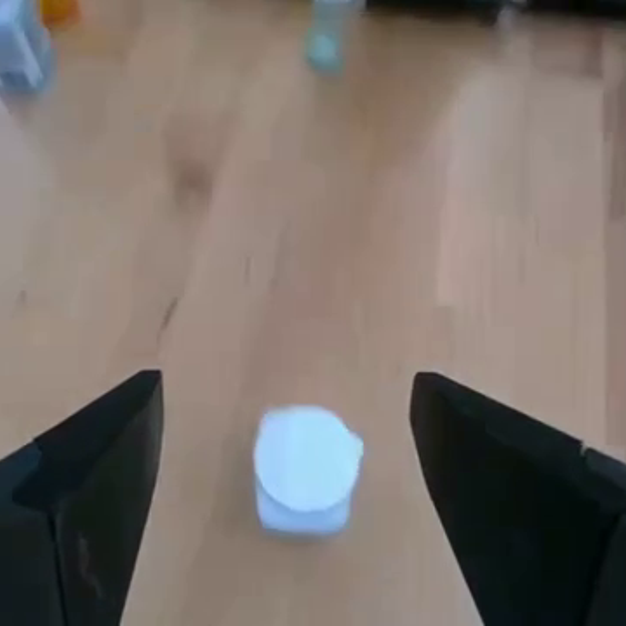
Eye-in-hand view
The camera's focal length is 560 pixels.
The lateral correction needed for the bottle is to the right.
Depth-wise, along the approach, the bottle lies in front of the fingers by 7.6 centimetres.
